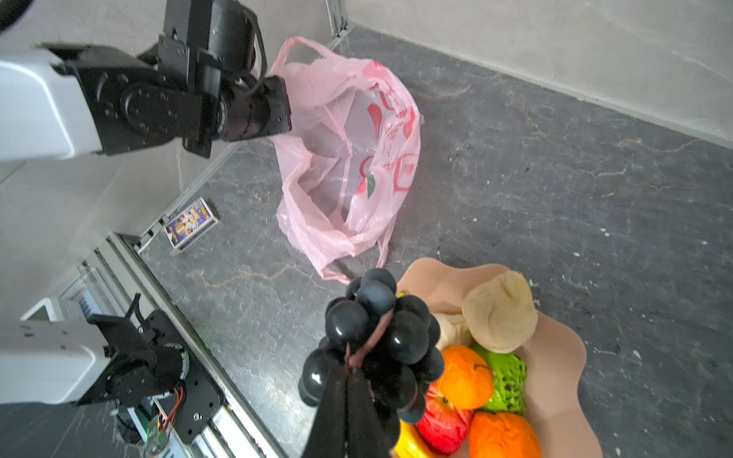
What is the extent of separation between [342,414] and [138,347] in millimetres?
362

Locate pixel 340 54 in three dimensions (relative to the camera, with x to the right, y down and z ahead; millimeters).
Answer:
(-65, -397, 640)

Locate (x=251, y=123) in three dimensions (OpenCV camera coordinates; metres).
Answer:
(-0.141, -0.120, 0.314)

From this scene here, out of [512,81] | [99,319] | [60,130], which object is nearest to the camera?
[60,130]

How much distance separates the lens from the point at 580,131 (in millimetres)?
472

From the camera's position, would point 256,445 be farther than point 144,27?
No

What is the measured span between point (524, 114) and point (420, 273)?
1.172 feet

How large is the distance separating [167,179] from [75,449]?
45.7 cm

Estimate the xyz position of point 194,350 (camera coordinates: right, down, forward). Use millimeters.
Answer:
(-275, 181, 405)

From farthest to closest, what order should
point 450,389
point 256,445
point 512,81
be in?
1. point 512,81
2. point 256,445
3. point 450,389

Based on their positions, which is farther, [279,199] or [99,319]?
[279,199]

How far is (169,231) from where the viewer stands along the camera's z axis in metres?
0.480

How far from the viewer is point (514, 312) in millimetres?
278

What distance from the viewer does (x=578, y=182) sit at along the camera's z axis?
1.439 ft

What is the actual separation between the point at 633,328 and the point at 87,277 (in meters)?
0.886

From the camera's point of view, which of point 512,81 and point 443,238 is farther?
point 512,81

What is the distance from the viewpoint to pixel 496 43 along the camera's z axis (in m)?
0.540

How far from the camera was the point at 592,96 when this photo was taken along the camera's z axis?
0.499 meters

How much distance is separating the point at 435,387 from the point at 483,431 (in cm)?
5.3

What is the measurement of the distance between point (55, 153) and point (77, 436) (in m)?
0.461

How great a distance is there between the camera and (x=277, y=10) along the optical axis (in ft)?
1.901

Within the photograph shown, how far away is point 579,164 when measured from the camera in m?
0.449

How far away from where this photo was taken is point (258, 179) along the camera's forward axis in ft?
1.722
